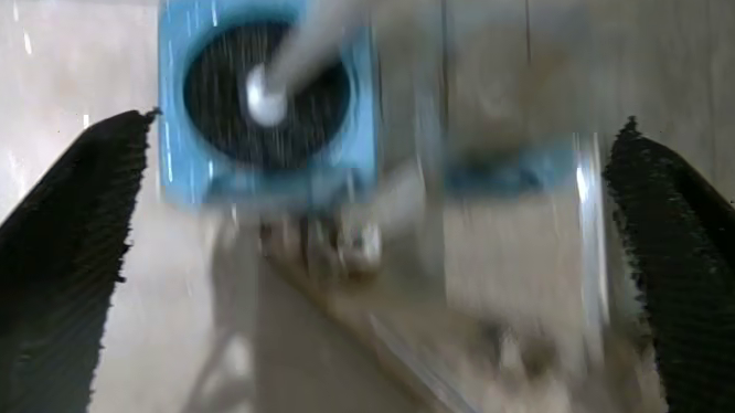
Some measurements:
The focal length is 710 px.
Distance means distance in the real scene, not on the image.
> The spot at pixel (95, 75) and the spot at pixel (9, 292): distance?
Around 16.6 inches
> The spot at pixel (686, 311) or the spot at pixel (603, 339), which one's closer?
The spot at pixel (686, 311)
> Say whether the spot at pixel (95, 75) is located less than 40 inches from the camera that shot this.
Yes
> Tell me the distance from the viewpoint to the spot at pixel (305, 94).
Around 13.6 inches
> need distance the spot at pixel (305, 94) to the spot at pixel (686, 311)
Around 10.2 inches
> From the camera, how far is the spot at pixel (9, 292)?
Around 3.4 inches
